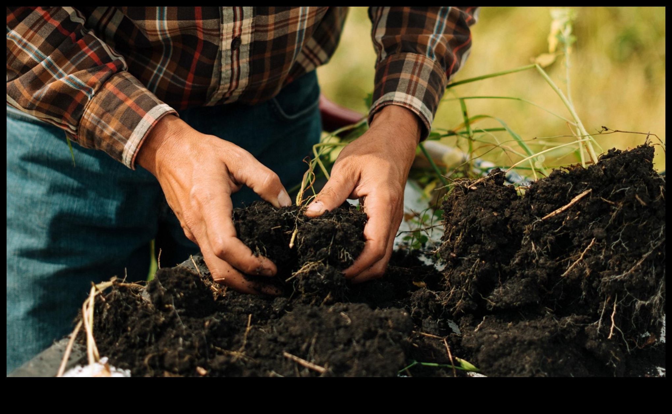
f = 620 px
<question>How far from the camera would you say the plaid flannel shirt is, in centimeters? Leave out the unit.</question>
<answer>77.6</answer>
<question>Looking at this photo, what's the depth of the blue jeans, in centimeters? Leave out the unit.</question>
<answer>88.4</answer>
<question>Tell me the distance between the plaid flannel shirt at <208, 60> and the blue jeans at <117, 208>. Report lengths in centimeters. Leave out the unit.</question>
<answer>26.4</answer>
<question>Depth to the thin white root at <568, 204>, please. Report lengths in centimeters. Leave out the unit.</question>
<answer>60.5</answer>
